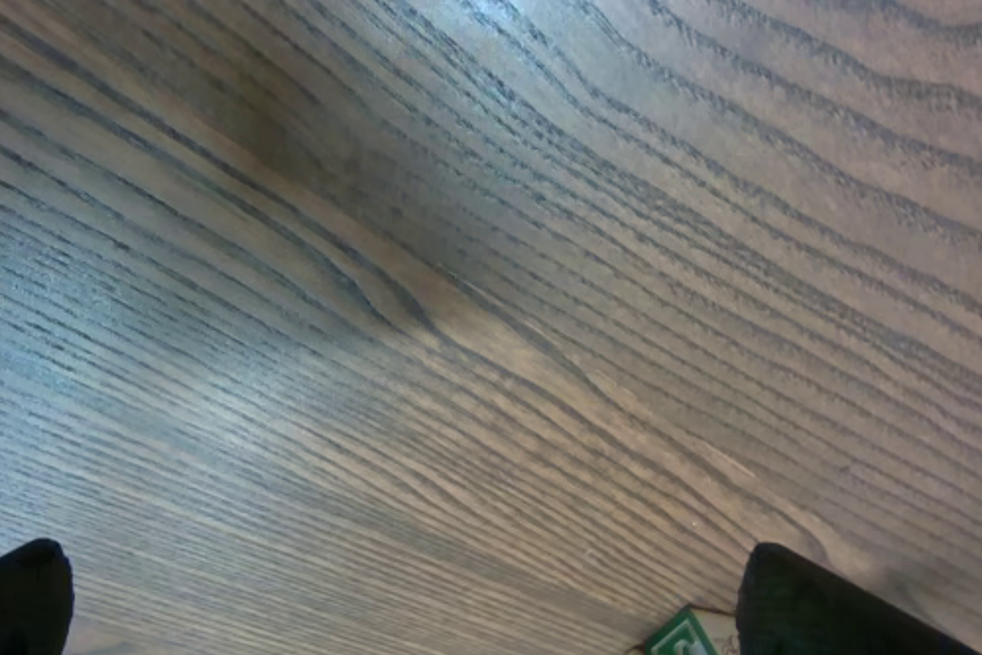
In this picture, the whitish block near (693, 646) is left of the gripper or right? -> Right
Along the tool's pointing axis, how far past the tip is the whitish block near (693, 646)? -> 9.6cm
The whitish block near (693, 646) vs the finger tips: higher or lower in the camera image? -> Lower
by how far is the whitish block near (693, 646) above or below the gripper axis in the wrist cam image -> Down: 13.3cm
